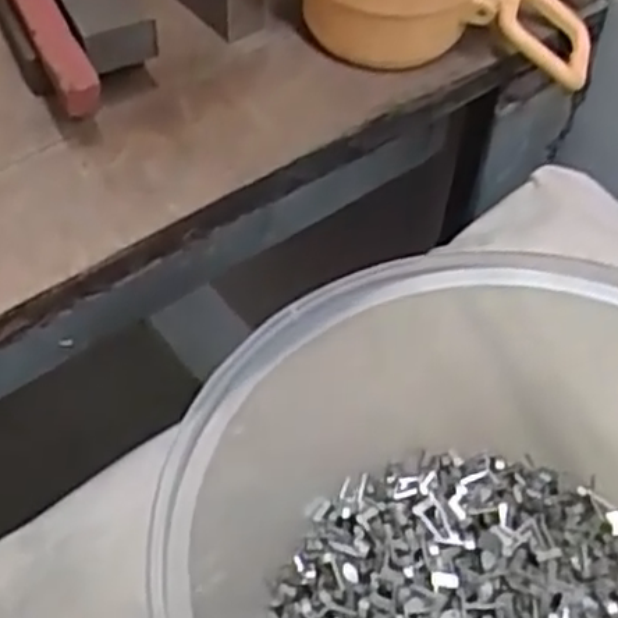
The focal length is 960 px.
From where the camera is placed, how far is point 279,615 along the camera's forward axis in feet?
0.769

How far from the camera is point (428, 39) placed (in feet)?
1.049

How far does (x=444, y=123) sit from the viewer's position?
37.9cm

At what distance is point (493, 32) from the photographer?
32.9 cm

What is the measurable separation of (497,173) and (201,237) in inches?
5.57

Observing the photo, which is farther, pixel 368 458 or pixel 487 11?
pixel 487 11

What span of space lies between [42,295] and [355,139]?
0.113 metres

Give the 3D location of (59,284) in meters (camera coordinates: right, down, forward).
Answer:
(-0.072, -0.007, 0.272)

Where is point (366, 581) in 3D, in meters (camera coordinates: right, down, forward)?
(0.014, 0.065, 0.232)

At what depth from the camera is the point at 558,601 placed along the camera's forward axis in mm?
221

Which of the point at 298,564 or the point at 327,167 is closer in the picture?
the point at 298,564

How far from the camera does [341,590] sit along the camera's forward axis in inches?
9.18

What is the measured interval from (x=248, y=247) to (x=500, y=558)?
6.25 inches

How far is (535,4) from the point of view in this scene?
337mm

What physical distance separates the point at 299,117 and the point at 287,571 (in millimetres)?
146

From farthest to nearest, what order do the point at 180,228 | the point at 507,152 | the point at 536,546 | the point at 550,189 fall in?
the point at 507,152, the point at 550,189, the point at 180,228, the point at 536,546

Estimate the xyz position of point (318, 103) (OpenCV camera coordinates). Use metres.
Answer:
(0.003, -0.067, 0.314)

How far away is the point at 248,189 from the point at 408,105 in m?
0.065

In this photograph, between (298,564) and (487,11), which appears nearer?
(298,564)

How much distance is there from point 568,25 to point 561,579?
7.96 inches

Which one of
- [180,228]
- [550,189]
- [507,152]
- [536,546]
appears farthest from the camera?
[507,152]

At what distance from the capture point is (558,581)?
224 millimetres

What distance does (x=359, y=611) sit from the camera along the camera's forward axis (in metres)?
0.228
